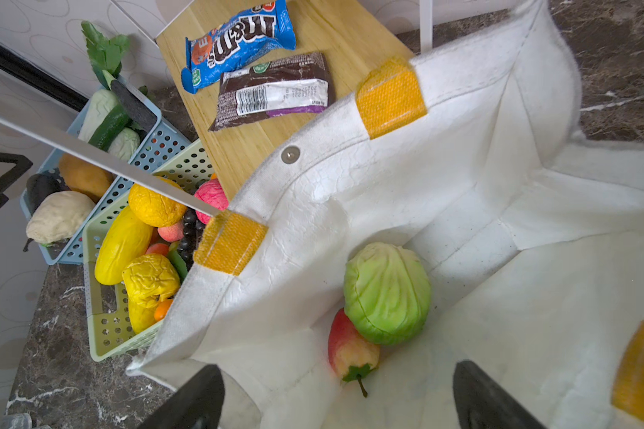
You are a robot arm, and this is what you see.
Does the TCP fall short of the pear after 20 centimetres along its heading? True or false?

False.

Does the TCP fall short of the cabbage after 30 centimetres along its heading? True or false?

False.

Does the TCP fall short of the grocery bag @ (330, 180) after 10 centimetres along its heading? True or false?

True.

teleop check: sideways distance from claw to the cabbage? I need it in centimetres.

Maybe 4.7 centimetres right.

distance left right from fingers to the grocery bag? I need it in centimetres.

Close to 0.4 centimetres left.

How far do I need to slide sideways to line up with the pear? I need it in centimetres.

Roughly 1.5 centimetres right for the pear.

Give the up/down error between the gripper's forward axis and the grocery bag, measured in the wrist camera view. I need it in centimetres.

Jog 2.8 centimetres up.

